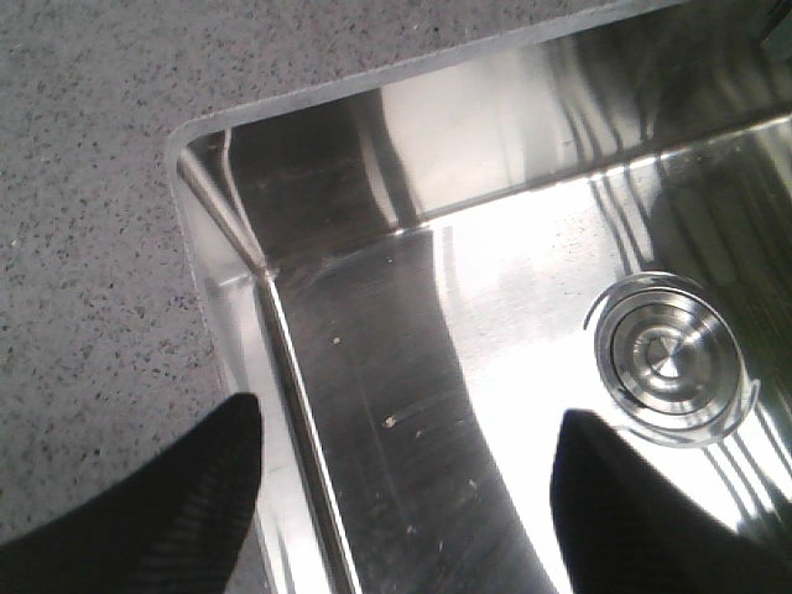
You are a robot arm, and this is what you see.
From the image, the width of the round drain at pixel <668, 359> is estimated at 4.3 inches.
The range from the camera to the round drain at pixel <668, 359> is 18.1 inches.
